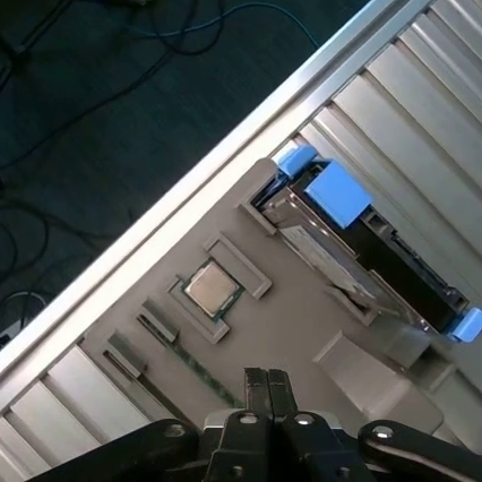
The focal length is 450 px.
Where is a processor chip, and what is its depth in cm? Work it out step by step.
Position in the image: (213, 290)
Endpoints: (196, 272), (229, 306)
Size in pixels = sqrt((229 - 196)^2 + (306 - 272)^2) = 47 px
Actual size: about 3.6 cm
Depth = focal length * actual size / size in pixels = 450 * 3.6 / 47 = 34.5 cm
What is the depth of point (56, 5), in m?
1.171
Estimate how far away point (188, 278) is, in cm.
33.9
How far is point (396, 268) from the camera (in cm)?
20.8
